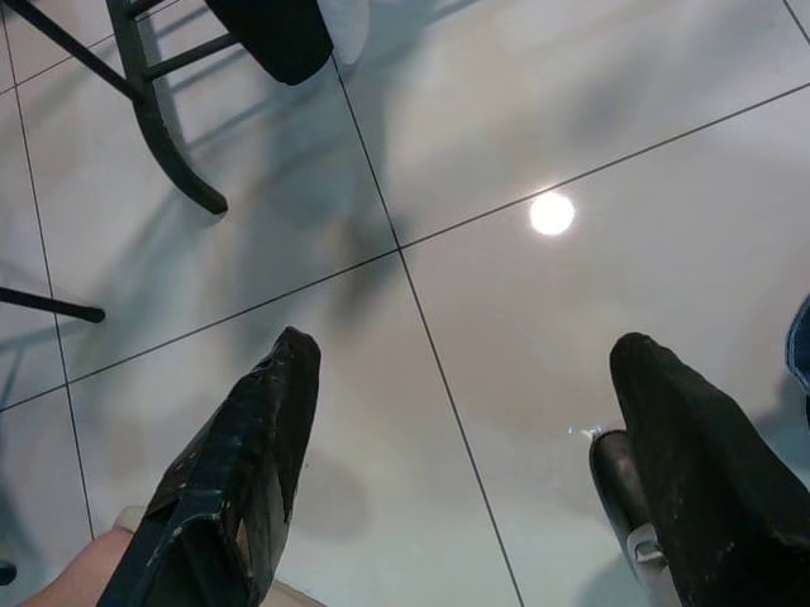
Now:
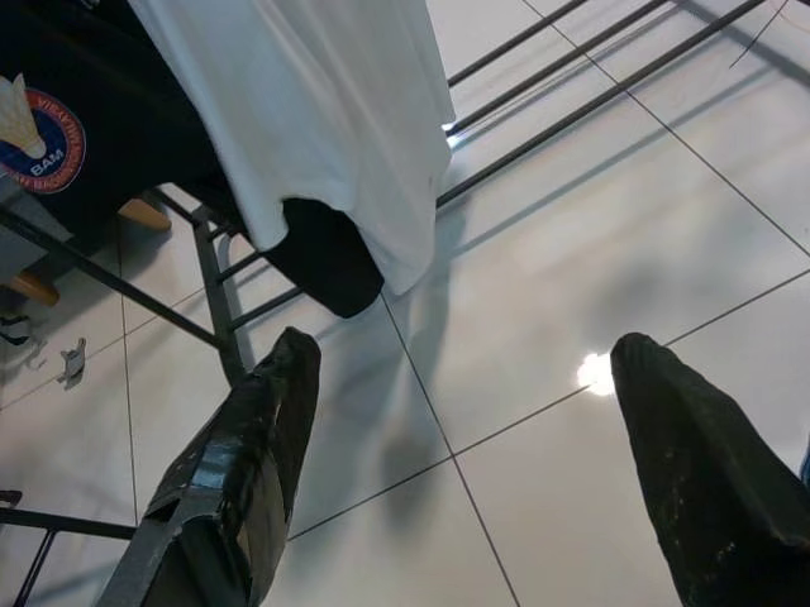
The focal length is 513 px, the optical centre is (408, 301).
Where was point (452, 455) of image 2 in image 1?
[398, 248]
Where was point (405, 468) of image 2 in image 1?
[347, 257]
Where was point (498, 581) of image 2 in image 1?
[431, 370]
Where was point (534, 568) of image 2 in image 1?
[469, 360]
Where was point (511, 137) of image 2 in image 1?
out of view
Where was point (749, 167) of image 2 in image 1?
out of view
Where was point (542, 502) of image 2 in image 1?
[486, 300]
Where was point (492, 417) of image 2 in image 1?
[447, 212]
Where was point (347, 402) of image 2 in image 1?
[287, 184]
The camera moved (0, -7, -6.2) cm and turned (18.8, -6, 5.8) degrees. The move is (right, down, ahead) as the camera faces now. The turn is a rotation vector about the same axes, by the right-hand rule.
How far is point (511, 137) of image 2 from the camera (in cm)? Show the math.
Match in image 1: out of view, so can't triangulate
Depth ≈ 91.8 cm
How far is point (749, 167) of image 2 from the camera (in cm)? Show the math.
Match in image 1: out of view, so can't triangulate
Depth ≈ 74.1 cm
